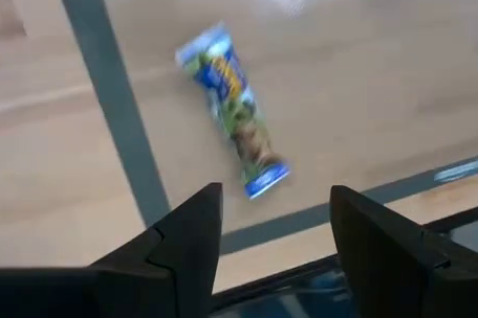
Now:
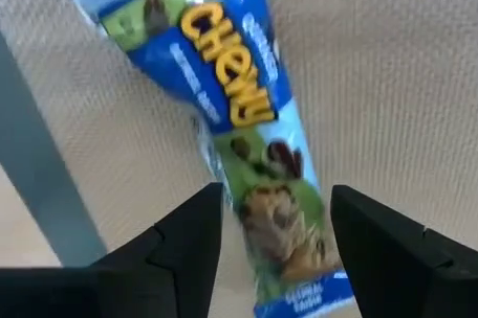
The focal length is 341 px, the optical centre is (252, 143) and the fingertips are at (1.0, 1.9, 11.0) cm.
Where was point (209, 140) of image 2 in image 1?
[218, 106]
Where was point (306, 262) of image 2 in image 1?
[263, 153]
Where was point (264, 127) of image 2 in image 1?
[241, 95]
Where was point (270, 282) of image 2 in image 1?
[250, 166]
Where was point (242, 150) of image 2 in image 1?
[232, 107]
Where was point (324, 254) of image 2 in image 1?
[270, 148]
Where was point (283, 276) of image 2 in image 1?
[255, 162]
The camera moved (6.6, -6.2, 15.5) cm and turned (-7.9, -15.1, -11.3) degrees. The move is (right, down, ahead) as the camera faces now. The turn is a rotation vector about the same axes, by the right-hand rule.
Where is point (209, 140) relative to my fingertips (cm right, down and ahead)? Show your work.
Same point in image 1: (218, 106)
Lens distortion: small
Corrected for the turn = (218, 106) rotated by (7.9, 15.1, 11.3) degrees = (321, 60)
Shift in x = 321 − 209 = 112 px
Pixels from centre = 321 − 252 = 69 px
Depth = (focal length × move right − pixels from centre × move ahead) / shift = (341 × 6.6 − 69 × 15.5) / 112 = (2250.6 − 1069.5) / 112 = 1181.1 / 112 = 10.5 cm
Right of the camera = (x − centre x) × depth / focal length = (209 − 252) × 10.5 / 341 = -1.3 cm
Down from the camera = (y − centre y) × depth / focal length = (140 − 143) × 10.5 / 341 = -0.1 cm
From the fingertips = (right, down, depth) − fingertips = (-1.3, -0.1, 10.5) − (1.0, 1.9, 11.0) = (-2.3, -2.0, -0.5) cm
Would closing now pinch that exact spot? no
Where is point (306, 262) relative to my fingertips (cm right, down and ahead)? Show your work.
Same point in image 1: (263, 153)
Lens distortion: small
Corrected for the turn = (263, 153) rotated by (7.9, 15.1, 11.3) degrees = (358, 117)
Shift in y = 117 − 262 = -145 px
Pixels from centre = 117 − 143 = -26 px
Depth = (focal length × move down − pixels from centre × move ahead) / shift = (341 × (-6.2) − (-26) × 15.5) / (-145) = (-2114.2 − (-403)) / (-145) = -1711.2 / (-145) = 11.8 cm
Right of the camera = (x − centre x) × depth / focal length = (306 − 252) × 11.8 / 341 = 1.9 cm
Down from the camera = (y − centre y) × depth / focal length = (262 − 143) × 11.8 / 341 = 4.1 cm
From the fingertips = (right, down, depth) − fingertips = (1.9, 4.1, 11.8) − (1.0, 1.9, 11.0) = (0.9, 2.2, 0.8) cm
Would closing now pinch that exact spot? no
